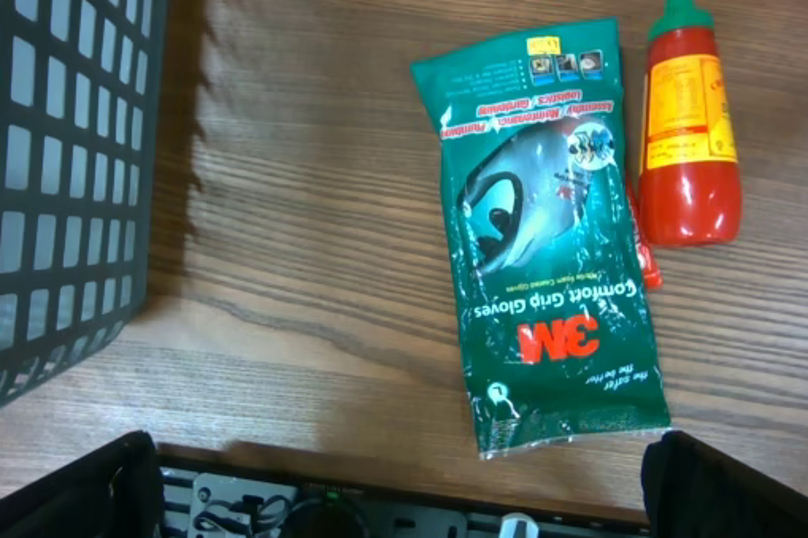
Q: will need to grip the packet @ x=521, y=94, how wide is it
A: 12.7 cm
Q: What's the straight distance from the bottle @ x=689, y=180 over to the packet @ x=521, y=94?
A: 12.0 cm
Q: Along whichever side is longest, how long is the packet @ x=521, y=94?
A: 28.2 cm
